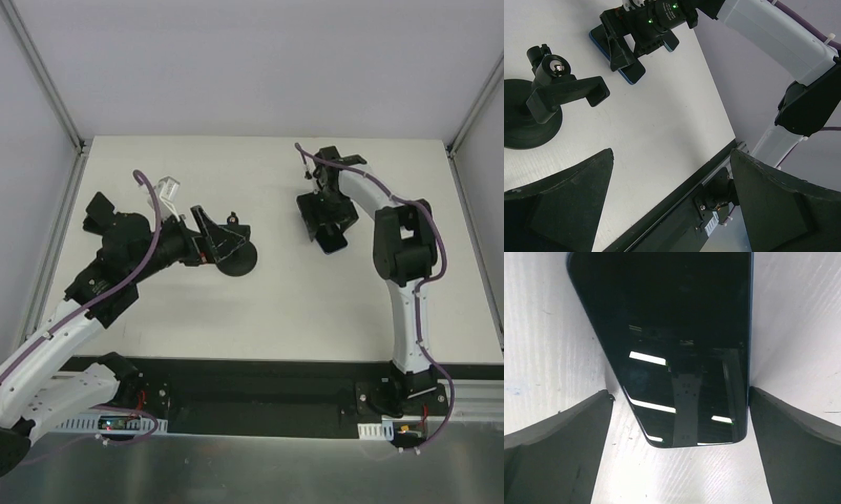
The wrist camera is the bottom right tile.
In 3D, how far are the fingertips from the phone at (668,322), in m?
0.053 m
